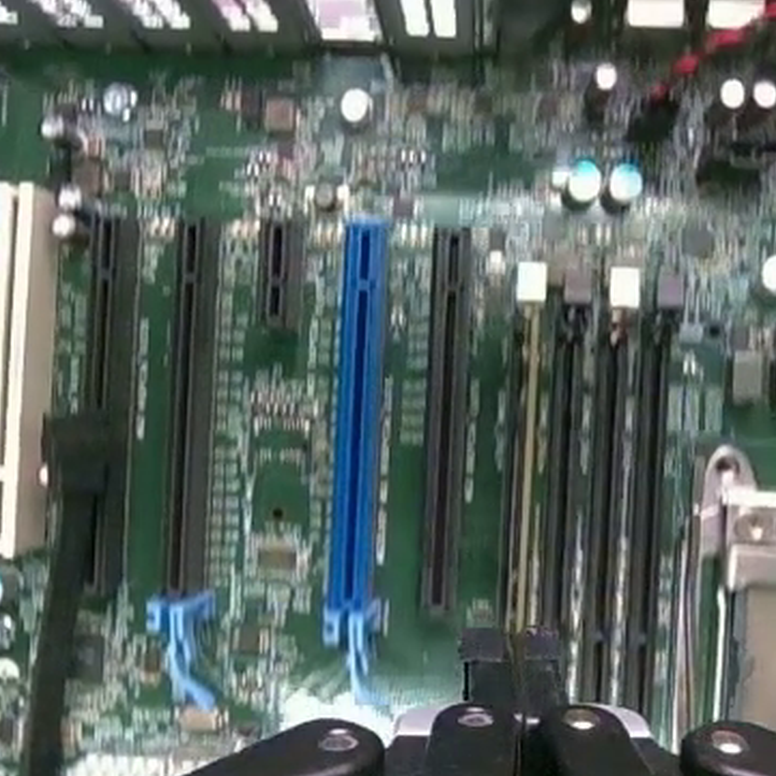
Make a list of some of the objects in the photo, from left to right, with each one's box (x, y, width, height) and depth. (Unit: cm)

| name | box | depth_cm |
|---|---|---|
| black expansion slot | [82, 217, 60, 381] | 20.5 |
| black expansion slot | [163, 219, 58, 374] | 19.9 |
| blue expansion slot | [322, 219, 67, 447] | 19.6 |
| black expansion slot | [421, 228, 52, 385] | 19.9 |
| cylindrical capacitor | [561, 159, 41, 54] | 19.8 |
| black memory slot | [580, 316, 52, 387] | 20.2 |
| cylindrical capacitor | [602, 161, 43, 54] | 19.7 |
| black memory slot | [621, 310, 54, 404] | 20.1 |

